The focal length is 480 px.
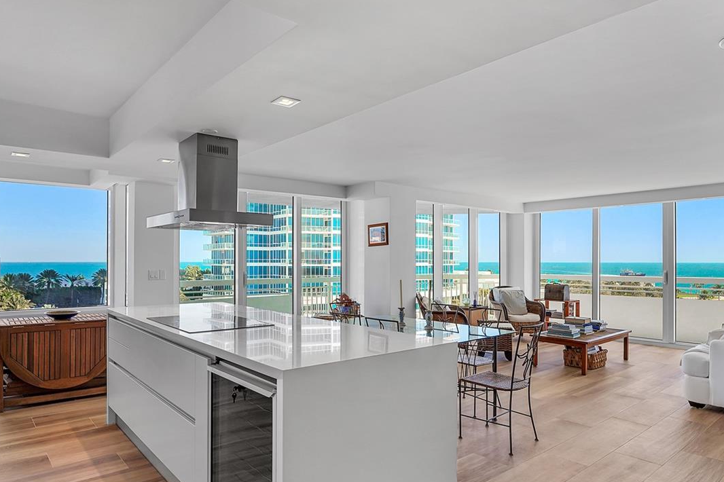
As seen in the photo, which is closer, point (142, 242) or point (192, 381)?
point (192, 381)

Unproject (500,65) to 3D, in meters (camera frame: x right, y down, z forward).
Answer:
(0.79, -1.02, 2.95)

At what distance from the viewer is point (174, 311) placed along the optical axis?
11.7 feet

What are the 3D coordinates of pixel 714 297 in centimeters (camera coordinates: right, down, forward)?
(528, 88, 786)

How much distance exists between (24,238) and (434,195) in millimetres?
5745

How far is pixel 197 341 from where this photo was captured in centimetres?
228

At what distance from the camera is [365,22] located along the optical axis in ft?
5.95

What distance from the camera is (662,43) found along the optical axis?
2738 millimetres

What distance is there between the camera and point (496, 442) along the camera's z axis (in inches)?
138

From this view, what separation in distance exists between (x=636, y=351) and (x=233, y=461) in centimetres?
711

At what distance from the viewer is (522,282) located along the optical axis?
9773mm

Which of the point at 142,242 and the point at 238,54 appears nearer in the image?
the point at 238,54

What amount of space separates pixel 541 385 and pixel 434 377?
3488 mm

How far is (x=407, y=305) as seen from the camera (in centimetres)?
726

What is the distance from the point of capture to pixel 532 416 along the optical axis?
13.5ft

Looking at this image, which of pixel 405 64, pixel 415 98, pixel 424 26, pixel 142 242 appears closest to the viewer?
pixel 424 26

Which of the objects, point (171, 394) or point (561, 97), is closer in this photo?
point (171, 394)

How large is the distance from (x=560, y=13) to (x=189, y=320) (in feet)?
8.51

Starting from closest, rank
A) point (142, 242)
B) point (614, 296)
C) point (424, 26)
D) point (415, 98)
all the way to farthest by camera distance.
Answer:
1. point (424, 26)
2. point (415, 98)
3. point (142, 242)
4. point (614, 296)

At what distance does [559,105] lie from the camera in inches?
147

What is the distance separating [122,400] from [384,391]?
2301mm

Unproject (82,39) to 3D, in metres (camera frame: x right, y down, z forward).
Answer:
(-1.51, -1.08, 2.52)

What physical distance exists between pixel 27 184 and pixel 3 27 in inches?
135
